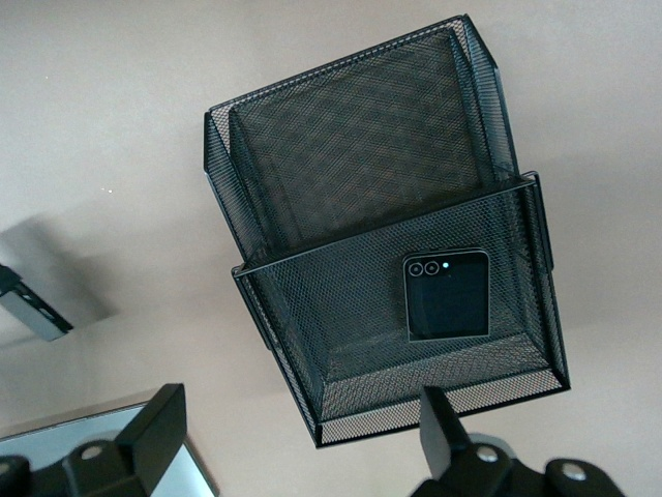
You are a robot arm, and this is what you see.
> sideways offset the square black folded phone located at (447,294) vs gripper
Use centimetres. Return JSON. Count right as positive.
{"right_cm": 10.9}
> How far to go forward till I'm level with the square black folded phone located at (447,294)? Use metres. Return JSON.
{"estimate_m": 0.177}
